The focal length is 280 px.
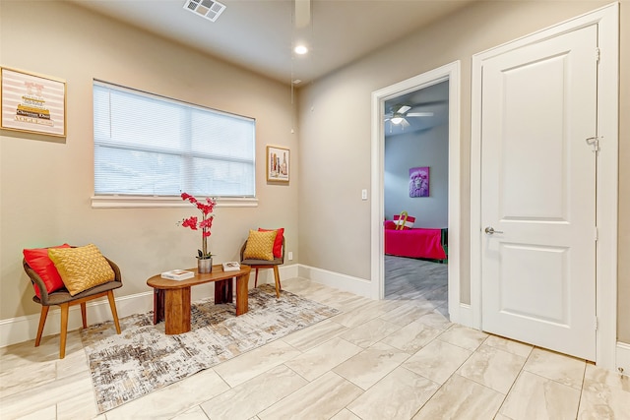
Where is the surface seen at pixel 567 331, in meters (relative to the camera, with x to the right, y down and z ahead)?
(1.86, 0.90, 2.04)

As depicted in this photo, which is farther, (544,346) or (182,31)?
(182,31)

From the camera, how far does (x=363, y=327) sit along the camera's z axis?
2.57m

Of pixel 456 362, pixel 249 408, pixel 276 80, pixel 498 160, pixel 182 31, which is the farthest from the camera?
pixel 276 80

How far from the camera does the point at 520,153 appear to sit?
2.24 m

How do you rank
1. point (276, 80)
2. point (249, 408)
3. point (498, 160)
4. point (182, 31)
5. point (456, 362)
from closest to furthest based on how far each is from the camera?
point (249, 408) → point (456, 362) → point (498, 160) → point (182, 31) → point (276, 80)

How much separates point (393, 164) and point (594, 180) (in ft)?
20.3

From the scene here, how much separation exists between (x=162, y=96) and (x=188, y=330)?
2477mm

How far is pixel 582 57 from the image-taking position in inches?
77.4

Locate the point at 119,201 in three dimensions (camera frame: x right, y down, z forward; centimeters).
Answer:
(-197, -9, 279)

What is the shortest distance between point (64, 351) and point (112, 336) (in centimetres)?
34

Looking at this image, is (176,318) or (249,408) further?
(176,318)

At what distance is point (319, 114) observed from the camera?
157 inches

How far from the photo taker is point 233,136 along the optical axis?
3.71m

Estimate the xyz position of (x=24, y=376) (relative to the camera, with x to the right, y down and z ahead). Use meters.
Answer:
(-1.93, 1.10, 1.84)

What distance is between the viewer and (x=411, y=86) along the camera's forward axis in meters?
2.95

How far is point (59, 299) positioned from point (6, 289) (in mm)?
707

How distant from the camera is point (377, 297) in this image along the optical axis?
10.8 ft

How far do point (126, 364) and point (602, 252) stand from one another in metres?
3.40

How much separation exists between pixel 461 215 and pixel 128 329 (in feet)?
10.6

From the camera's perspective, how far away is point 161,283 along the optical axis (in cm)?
242

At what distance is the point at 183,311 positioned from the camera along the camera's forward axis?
243 centimetres

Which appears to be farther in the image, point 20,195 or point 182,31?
point 182,31
